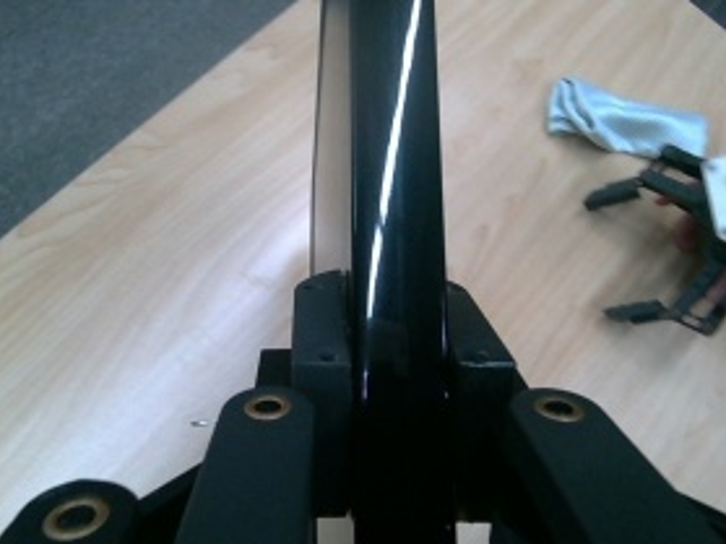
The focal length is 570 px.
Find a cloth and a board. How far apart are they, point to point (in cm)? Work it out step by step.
Cloth: at (620, 115), depth ≈ 46.5 cm
Board: at (394, 157), depth ≈ 8.9 cm
Difference in the image plane ≈ 27.5 cm
Depth difference = 46.5 - 8.9 = 37.6 cm
Straight-line distance = √(difference in the image plane² + depth difference²) = √(27.5² + 37.6²) = 46.6 cm
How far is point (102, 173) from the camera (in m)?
0.427
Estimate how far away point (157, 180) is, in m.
0.430
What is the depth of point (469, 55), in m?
0.491
